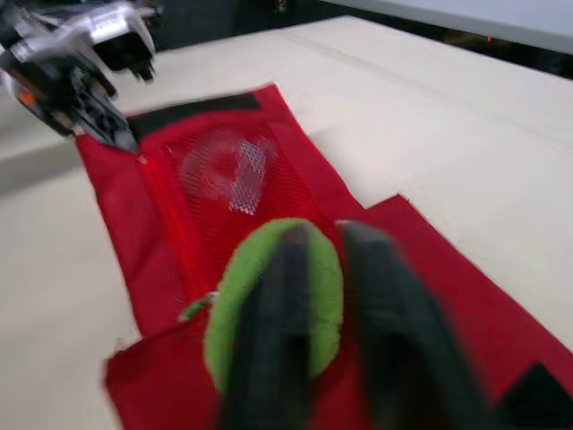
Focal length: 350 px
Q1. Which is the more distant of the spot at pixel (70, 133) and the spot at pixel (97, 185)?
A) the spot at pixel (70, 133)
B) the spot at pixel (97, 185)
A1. A

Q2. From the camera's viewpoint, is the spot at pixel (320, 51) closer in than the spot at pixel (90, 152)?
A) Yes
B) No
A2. B

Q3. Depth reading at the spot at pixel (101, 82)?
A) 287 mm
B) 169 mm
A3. A

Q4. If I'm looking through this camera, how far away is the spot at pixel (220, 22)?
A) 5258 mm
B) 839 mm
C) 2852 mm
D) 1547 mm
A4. B

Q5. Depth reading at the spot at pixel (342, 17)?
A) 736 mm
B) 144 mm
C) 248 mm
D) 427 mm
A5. A

